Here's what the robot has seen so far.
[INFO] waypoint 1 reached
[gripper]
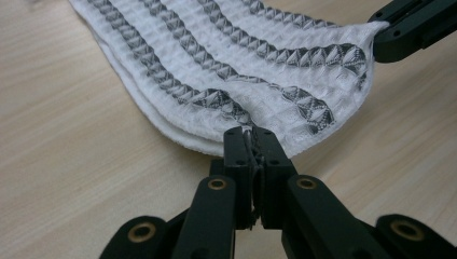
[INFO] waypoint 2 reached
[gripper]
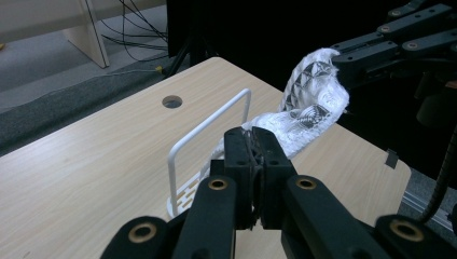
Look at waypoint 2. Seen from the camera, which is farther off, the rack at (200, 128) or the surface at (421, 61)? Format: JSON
{"result": "rack at (200, 128)"}
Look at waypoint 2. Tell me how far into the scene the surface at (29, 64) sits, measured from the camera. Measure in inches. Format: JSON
{"result_in": 63.7}
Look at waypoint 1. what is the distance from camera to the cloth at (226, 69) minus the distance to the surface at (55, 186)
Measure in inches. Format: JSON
{"result_in": 1.5}
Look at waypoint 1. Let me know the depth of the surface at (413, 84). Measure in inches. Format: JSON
{"result_in": 7.3}
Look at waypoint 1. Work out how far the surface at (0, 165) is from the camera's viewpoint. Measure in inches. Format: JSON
{"result_in": 5.8}
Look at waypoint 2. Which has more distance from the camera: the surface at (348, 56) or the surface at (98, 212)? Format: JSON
{"result": "surface at (98, 212)"}
